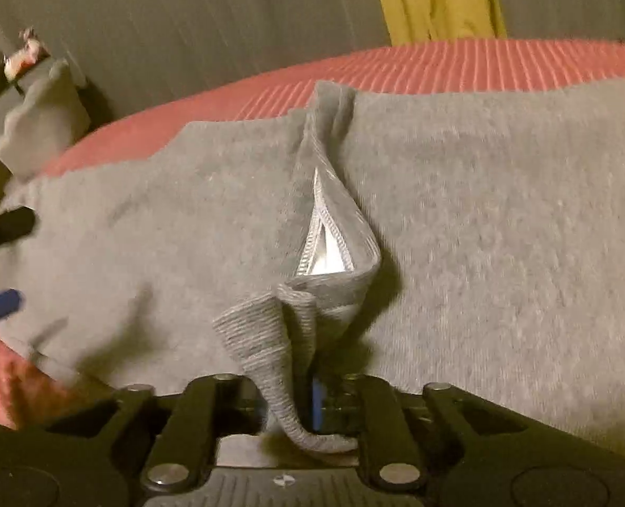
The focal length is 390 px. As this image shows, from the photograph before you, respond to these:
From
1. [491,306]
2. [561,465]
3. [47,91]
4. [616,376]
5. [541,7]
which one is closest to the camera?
[561,465]

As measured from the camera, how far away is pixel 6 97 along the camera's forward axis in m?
1.20

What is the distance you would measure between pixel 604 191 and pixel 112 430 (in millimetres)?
221

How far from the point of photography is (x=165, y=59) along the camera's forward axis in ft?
3.69

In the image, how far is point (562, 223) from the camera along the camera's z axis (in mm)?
155

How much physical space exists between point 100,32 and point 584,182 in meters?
1.54

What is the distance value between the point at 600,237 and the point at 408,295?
0.10 metres

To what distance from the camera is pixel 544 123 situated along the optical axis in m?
0.19

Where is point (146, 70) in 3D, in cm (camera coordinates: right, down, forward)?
(-58.6, -66.9, 118.5)

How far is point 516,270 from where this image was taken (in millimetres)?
153

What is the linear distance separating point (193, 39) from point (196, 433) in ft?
4.16

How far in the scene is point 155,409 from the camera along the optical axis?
7.8cm

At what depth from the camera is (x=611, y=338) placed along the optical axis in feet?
0.38

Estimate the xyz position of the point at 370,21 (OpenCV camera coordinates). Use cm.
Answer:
(17.2, -66.5, 95.3)

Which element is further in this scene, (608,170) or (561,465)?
(608,170)

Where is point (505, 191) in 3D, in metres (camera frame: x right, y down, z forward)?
(0.099, -0.032, 0.178)

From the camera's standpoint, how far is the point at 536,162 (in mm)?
179

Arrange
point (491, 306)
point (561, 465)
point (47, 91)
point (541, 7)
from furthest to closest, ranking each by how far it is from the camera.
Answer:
point (47, 91)
point (541, 7)
point (491, 306)
point (561, 465)

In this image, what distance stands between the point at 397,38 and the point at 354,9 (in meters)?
0.17

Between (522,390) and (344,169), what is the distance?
0.16 m

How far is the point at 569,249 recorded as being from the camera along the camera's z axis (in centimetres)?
14.7

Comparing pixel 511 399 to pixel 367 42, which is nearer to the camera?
pixel 511 399

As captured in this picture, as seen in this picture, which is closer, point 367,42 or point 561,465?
point 561,465
